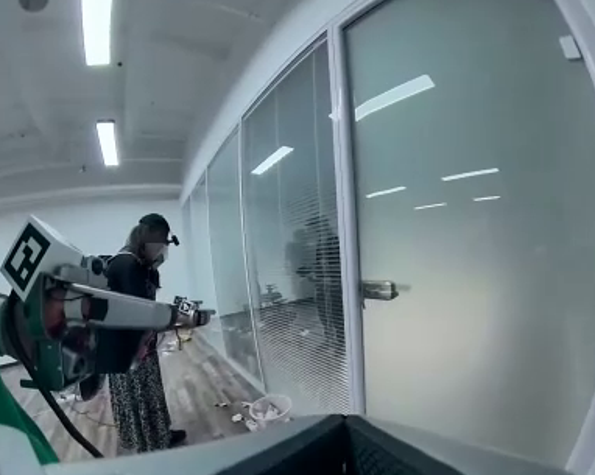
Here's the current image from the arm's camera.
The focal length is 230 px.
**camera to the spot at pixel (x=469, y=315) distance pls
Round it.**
About 23 inches.

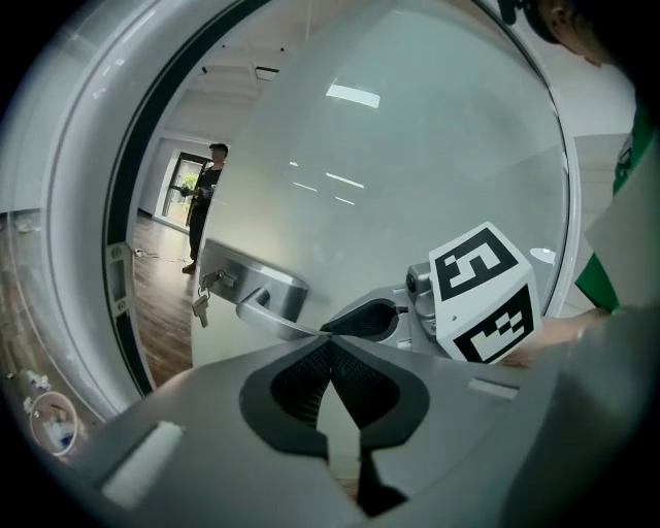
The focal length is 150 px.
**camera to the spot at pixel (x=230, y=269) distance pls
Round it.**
About 7 inches.

